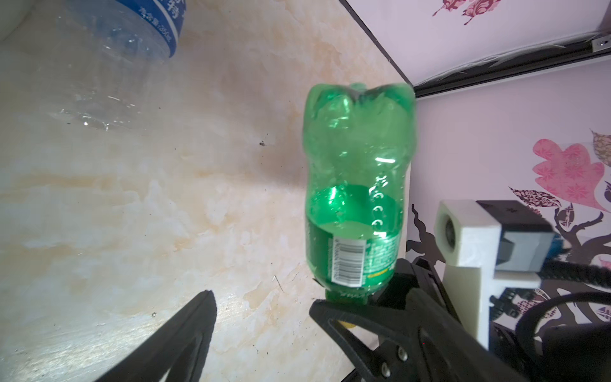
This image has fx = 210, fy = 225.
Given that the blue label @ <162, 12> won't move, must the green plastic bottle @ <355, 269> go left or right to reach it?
left

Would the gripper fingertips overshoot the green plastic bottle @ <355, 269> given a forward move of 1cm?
no

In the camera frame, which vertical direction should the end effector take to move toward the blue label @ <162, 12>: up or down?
up

